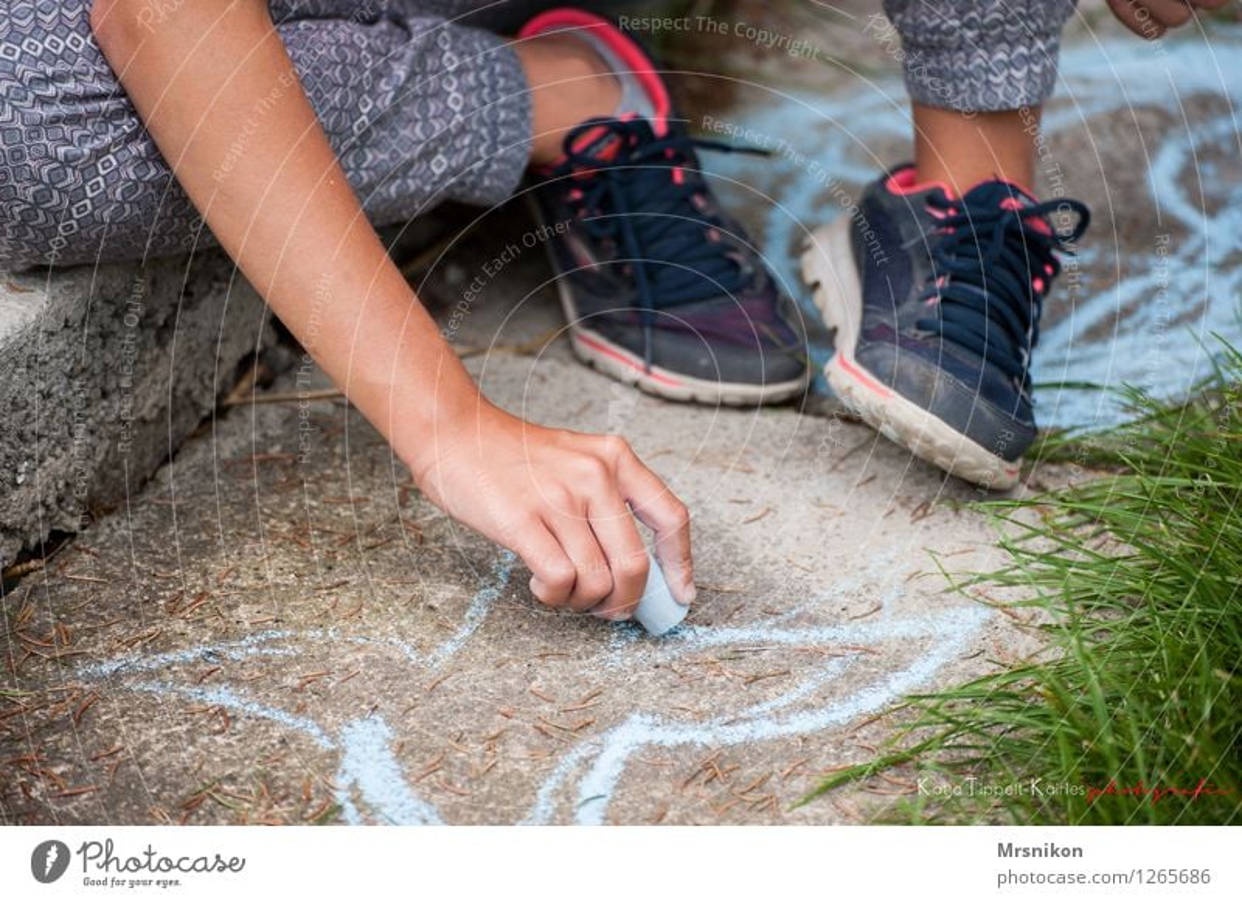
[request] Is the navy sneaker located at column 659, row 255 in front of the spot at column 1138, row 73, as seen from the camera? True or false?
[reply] true
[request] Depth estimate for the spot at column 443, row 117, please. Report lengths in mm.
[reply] It's about 921 mm away.
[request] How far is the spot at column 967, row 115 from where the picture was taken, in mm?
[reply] Roughly 930 mm.
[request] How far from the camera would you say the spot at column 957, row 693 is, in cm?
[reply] 76.1 cm, roughly.
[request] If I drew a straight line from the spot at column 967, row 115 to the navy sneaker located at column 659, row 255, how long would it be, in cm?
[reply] About 16.1 cm, straight-line.
